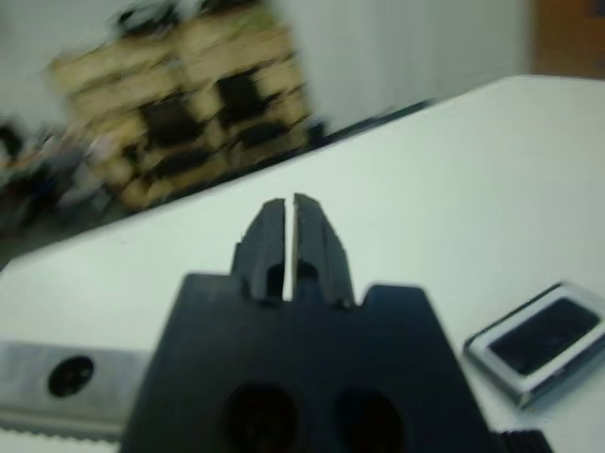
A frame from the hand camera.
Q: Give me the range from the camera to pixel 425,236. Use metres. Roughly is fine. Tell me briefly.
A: Pixel 425,236 sits 0.36 m from the camera.
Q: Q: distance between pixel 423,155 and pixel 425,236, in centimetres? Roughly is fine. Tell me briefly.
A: The straight-line distance between pixel 423,155 and pixel 425,236 is 25 cm.
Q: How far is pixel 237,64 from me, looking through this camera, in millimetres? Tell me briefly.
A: The estimated depth of pixel 237,64 from the camera is 2217 mm.
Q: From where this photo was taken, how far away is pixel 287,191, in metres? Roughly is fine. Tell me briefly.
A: In this image, the depth of pixel 287,191 is roughly 0.58 m.
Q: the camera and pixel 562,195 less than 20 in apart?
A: Yes
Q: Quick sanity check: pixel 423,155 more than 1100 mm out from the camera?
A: No
